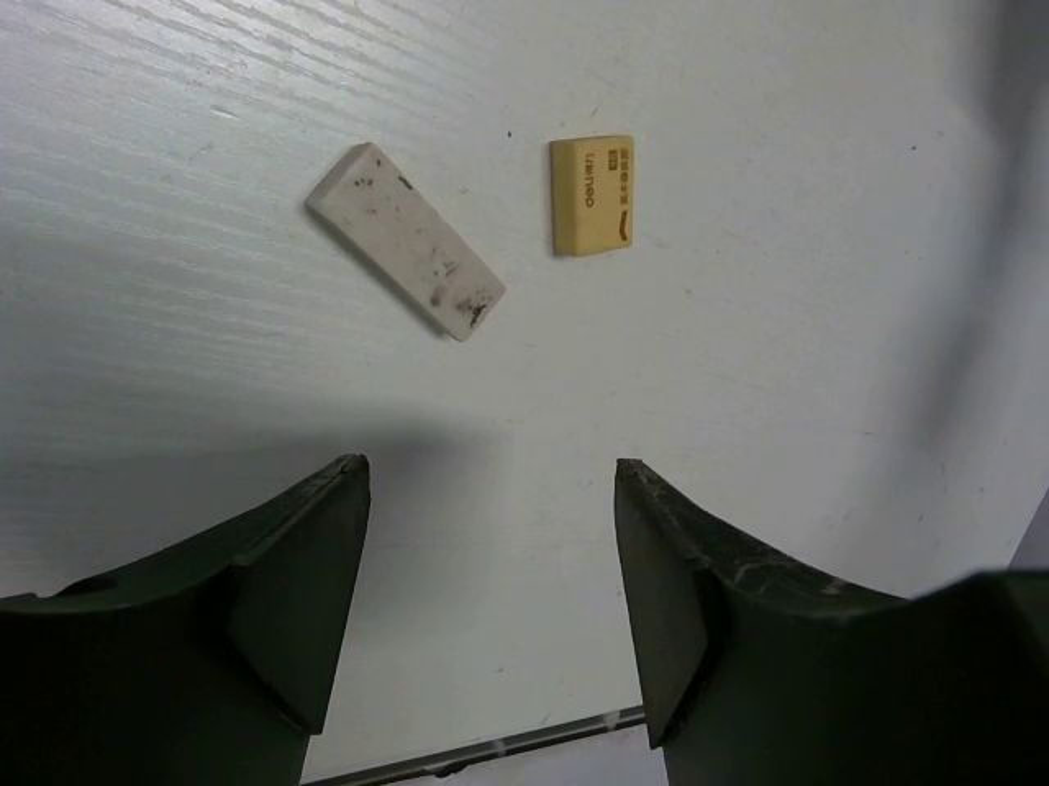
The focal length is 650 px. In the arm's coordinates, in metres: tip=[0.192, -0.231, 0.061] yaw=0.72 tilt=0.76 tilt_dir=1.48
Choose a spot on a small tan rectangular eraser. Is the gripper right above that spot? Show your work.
Small tan rectangular eraser: at (592, 171)
Going straight down, the gripper lands at: (397, 403)
Error right in the picture ≈ 0.057 m
Error up in the picture ≈ 0.063 m
Picture right, in the arm's axes = (cos(yaw), sin(yaw)) = (cos(0.72), sin(0.72)) = (0.752, 0.659)
Picture up, in the arm's axes = (-sin(yaw), cos(yaw)) = (-0.659, 0.752)
Move = error right × picture right + error up × picture up = 0.057 × (0.752, 0.659) + 0.063 × (-0.659, 0.752) = (0.001, 0.085) m
Target = tip + move = (0.192, -0.231) + (0.001, 0.085) = (0.193, -0.146) m
Distance to move = √(0.001² + 0.085²) = 0.085 m
Lined up (within 0.02 m)? 0.085 ≥ 0.02, so no
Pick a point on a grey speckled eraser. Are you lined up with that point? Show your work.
Grey speckled eraser: at (366, 200)
Going straight down, the gripper lands at: (397, 403)
Error right in the picture ≈ -0.009 m
Error up in the picture ≈ 0.058 m
Picture right, in the arm's axes = (cos(yaw), sin(yaw)) = (cos(0.72), sin(0.72)) = (0.752, 0.659)
Picture up, in the arm's axes = (-sin(yaw), cos(yaw)) = (-0.659, 0.752)
Move = error right × picture right + error up × picture up = -0.009 × (0.752, 0.659) + 0.058 × (-0.659, 0.752) = (-0.045, 0.038) m
Target = tip + move = (0.192, -0.231) + (-0.045, 0.038) = (0.147, -0.193) m
Distance to move = √((-0.045)² + 0.038²) = 0.059 m
Lined up (within 0.02 m)? 0.059 ≥ 0.02, so no
